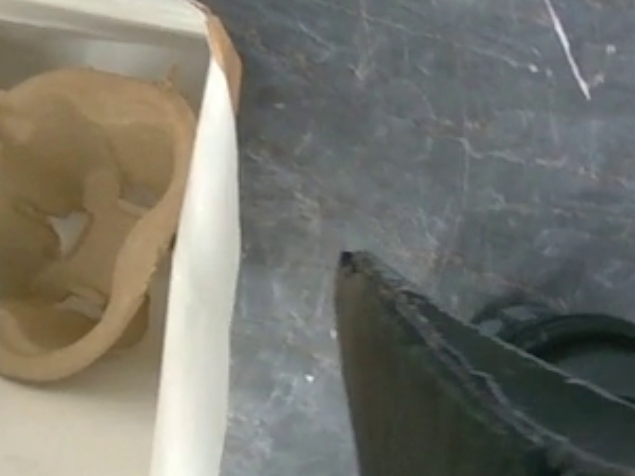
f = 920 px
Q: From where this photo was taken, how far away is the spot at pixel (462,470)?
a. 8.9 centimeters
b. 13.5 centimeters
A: a. 8.9 centimeters
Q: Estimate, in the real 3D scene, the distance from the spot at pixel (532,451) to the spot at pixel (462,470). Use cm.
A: 1.5 centimeters
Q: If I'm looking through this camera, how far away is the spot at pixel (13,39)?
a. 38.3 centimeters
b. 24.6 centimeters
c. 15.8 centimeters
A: a. 38.3 centimeters
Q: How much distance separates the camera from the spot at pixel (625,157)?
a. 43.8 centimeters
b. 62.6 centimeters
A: a. 43.8 centimeters
